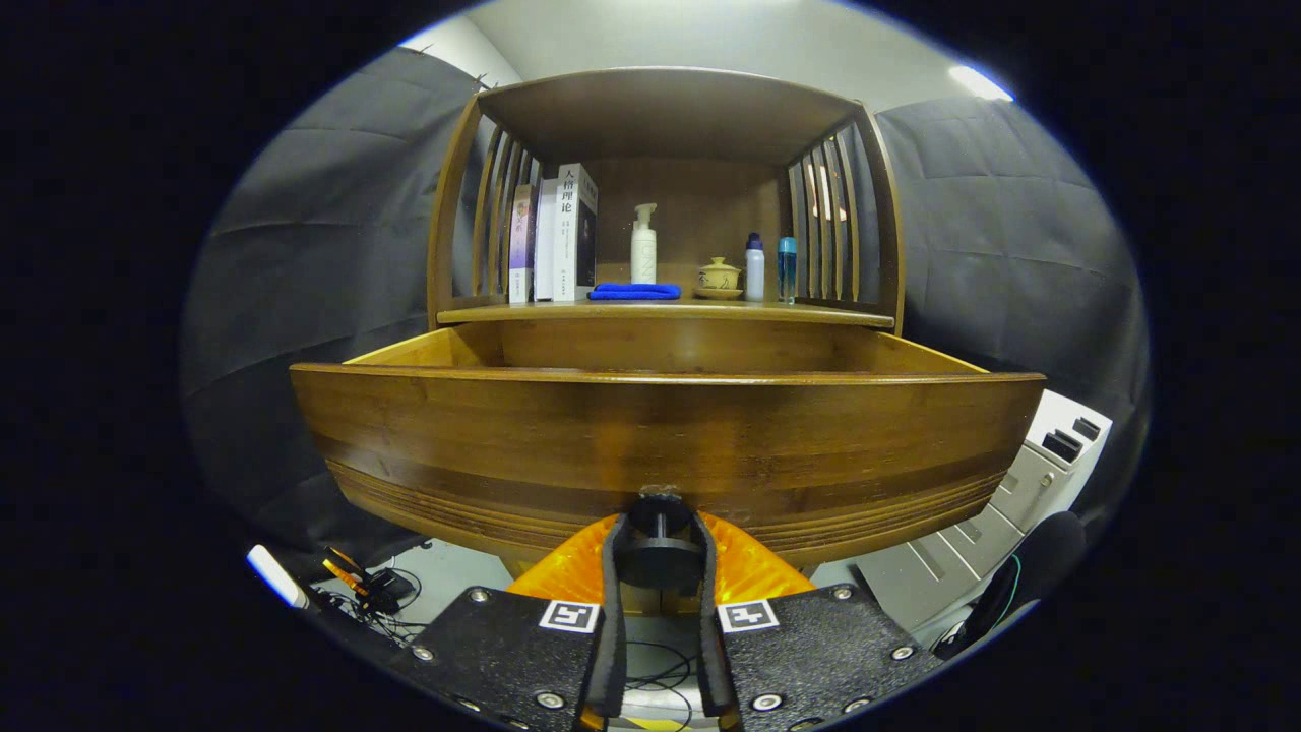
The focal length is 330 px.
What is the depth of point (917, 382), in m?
0.129
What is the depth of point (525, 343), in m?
0.419
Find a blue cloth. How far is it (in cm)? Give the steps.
Location: (612, 291)
Opposite edges: (593, 291), (680, 291)
Apparent size = 680 - 593 = 87 px
Physical size ~ 13.8 cm
Distance from the camera = focal length * physical size / apparent size = 330 * 13.8 / 87 = 52.3 cm
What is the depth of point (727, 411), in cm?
13.4
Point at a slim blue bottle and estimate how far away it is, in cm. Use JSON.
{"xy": [788, 240], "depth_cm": 52.7}
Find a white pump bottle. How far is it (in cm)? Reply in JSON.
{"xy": [643, 235], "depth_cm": 51.7}
